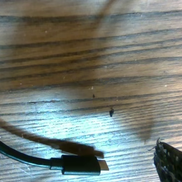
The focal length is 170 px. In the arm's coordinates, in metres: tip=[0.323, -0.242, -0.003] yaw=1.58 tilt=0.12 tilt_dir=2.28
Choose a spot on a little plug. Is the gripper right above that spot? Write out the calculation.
Little plug: pixel (81, 165)
Spot straight below the gripper: (74, 143)
Offset right in the picture ≈ 0.003 m
Offset up in the picture ≈ -0.010 m
Picture right, in the arm's axes = (cos(yaw), sin(yaw)) = (cos(1.58), sin(1.58)) = (-0.009, 1.000)
Picture up, in the arm's axes = (-sin(yaw), cos(yaw)) = (-1.000, -0.009)
Move = offset right · picture right + offset up · picture up = 0.003 · (-0.009, 1.000) + (-0.010) · (-1.000, -0.009) = (0.010, 0.003) m
Target = tip + move = (0.323, -0.242) + (0.010, 0.003) = (0.333, -0.239) m
Distance to move = √(0.010² + 0.003²) = 0.010 m
Lined up (within 0.02 m)? 0.010 < 0.02, so yes
